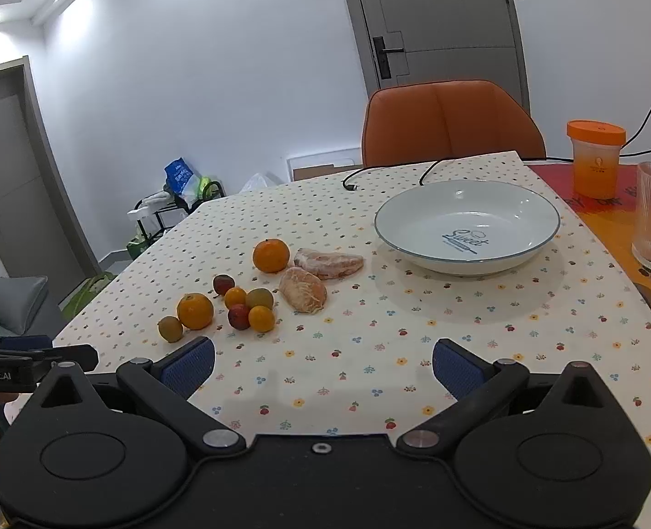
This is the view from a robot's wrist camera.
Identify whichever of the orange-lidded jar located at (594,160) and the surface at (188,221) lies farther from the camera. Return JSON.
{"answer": "surface at (188,221)"}

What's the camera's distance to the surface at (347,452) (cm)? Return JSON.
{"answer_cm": 5.5}

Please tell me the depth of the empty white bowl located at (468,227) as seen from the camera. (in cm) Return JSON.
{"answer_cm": 38.4}

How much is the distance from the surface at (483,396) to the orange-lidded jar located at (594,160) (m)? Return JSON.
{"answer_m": 0.494}

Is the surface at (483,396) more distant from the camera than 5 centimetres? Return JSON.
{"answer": true}

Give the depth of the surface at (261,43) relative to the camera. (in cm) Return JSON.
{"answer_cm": 158.3}

